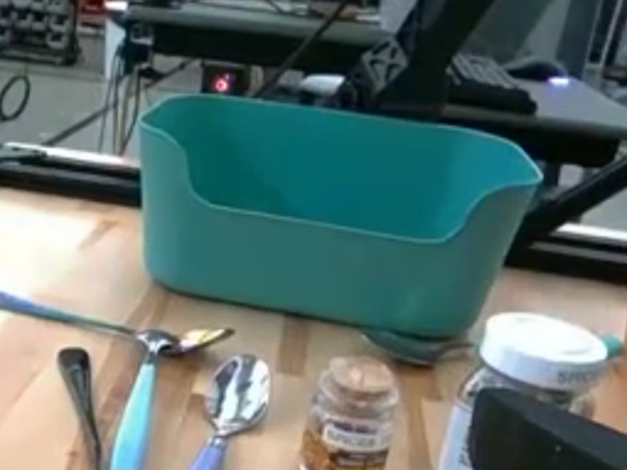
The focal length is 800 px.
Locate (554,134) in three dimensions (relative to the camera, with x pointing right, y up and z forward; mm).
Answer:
(328, 140, 1238)

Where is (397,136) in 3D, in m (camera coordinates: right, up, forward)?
(0.062, 0.079, 0.682)

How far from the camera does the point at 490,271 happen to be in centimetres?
53.5

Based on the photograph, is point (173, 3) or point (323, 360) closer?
point (323, 360)

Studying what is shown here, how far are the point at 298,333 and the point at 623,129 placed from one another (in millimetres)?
868

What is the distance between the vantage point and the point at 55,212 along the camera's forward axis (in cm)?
70.1

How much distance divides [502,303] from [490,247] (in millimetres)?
166

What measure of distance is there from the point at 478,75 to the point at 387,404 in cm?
104.2

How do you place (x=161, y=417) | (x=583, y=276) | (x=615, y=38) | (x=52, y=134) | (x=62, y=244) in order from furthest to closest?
1. (x=615, y=38)
2. (x=52, y=134)
3. (x=583, y=276)
4. (x=62, y=244)
5. (x=161, y=417)

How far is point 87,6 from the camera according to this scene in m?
4.833

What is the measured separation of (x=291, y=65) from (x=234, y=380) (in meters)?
0.833

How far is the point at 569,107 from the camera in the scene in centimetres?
137.4

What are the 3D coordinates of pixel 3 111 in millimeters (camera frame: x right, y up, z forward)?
(-1952, 788, 4808)

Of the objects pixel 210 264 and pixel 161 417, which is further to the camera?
pixel 210 264

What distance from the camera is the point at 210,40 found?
4.239ft

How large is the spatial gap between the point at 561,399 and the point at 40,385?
26.1 centimetres

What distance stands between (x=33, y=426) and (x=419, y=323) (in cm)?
26.4

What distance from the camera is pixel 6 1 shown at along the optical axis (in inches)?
177.53

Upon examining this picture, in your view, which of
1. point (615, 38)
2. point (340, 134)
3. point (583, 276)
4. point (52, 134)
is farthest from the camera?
point (615, 38)

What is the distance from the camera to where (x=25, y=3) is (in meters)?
4.522

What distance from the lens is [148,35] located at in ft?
4.249

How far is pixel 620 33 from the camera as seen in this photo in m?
4.767

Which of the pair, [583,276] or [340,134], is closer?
[340,134]
